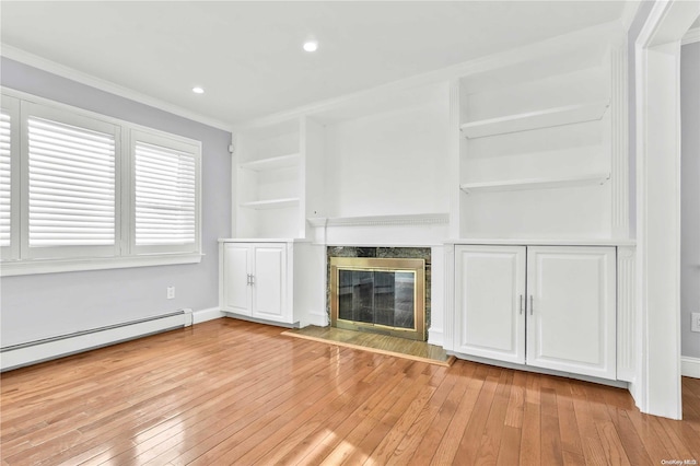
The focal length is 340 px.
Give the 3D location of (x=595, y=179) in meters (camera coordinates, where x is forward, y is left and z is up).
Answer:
(2.55, -1.85, 0.40)

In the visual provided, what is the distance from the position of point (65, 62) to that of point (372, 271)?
3.26m

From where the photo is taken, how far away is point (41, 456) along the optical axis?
156 cm

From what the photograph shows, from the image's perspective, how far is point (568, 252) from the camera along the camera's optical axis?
234 centimetres

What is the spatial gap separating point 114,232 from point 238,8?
235 centimetres

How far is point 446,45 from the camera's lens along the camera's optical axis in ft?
8.36

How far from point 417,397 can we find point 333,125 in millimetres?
3022

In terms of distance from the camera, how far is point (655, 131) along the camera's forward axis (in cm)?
192

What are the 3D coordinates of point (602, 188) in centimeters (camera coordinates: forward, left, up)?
(263, -196, 34)

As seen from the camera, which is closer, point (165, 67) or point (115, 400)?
point (115, 400)

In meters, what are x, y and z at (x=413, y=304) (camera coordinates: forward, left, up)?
(3.32, -0.63, -0.70)

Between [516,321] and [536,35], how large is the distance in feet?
6.78

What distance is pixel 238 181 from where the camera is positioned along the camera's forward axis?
14.4 ft

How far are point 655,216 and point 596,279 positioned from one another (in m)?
0.54

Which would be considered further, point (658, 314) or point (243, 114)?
point (243, 114)

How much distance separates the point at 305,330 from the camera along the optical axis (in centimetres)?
363

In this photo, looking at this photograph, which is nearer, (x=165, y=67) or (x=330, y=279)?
(x=165, y=67)

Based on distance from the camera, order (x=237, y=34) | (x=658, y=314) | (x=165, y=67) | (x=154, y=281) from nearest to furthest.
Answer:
(x=658, y=314), (x=237, y=34), (x=165, y=67), (x=154, y=281)

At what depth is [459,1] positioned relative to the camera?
6.82 ft

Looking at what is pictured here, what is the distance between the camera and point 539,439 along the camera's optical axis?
168 cm

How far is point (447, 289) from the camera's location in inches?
109

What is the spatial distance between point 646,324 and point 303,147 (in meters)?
3.24

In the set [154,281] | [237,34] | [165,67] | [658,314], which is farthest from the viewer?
[154,281]
